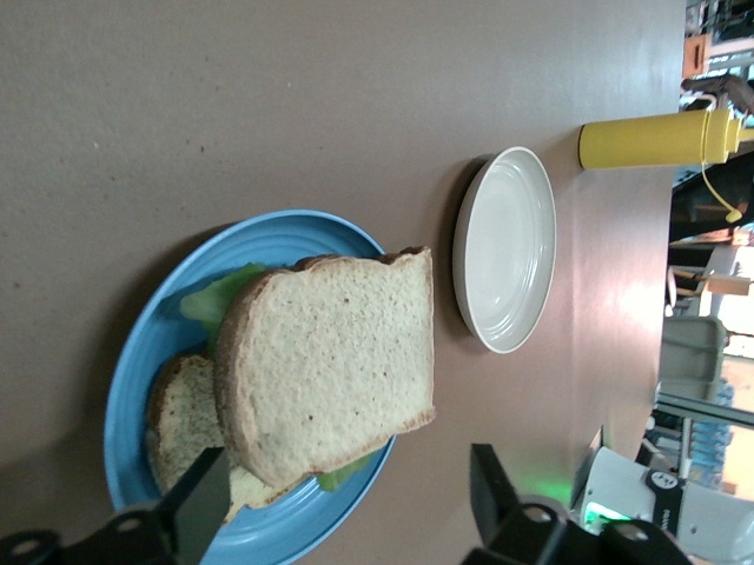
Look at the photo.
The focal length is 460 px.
The lateral offset of the bread slice located at (325, 344) from the gripper fingertips is 1.5 centimeters to the left.
The lateral offset of the plate located at (503, 244) from the gripper fingertips is 13.6 centimeters to the right.
In the pointing direction, the distance still to close between the jaws and the bread slice located at (325, 344) is 5.1 centimeters.
